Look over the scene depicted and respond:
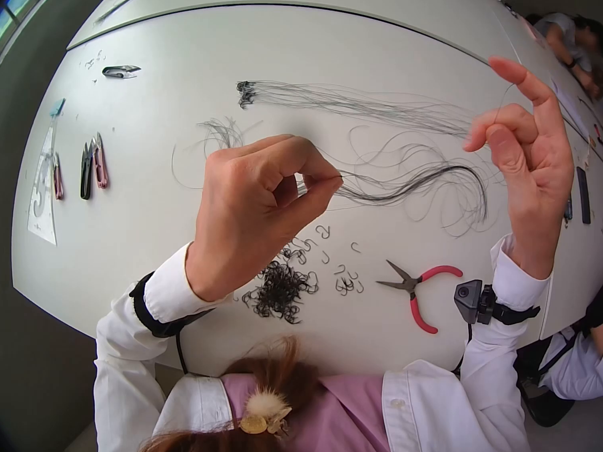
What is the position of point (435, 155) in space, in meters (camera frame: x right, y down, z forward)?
(0.189, -0.100, 0.301)

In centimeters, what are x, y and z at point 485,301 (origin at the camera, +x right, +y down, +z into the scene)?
(19.4, 8.2, 19.9)

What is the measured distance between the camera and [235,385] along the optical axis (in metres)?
0.209

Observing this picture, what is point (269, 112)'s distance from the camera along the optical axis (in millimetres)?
290

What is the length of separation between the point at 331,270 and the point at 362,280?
0.134 feet

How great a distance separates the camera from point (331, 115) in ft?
0.967

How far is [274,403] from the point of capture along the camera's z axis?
0.156m

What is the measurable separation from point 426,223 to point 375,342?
0.549ft

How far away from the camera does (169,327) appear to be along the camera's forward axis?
0.180m

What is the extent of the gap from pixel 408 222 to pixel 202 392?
0.308 m

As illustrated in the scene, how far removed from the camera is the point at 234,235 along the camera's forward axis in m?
0.130

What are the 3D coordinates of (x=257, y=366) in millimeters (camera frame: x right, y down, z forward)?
(-47, 147, 225)

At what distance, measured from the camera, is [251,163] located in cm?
11.7

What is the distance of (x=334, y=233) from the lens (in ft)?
0.930

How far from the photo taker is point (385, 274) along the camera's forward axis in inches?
11.16
